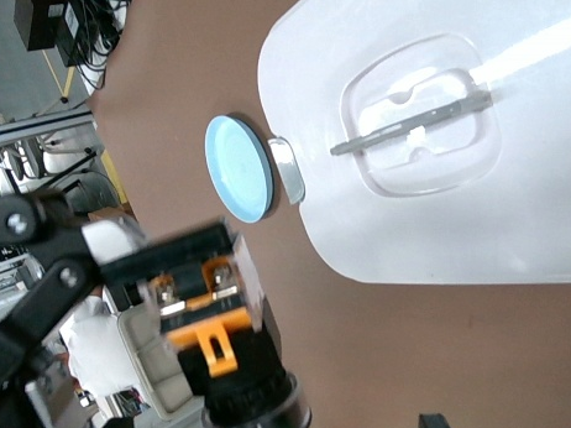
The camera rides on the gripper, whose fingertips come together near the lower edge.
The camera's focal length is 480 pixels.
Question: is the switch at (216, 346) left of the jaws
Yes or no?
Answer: Yes.

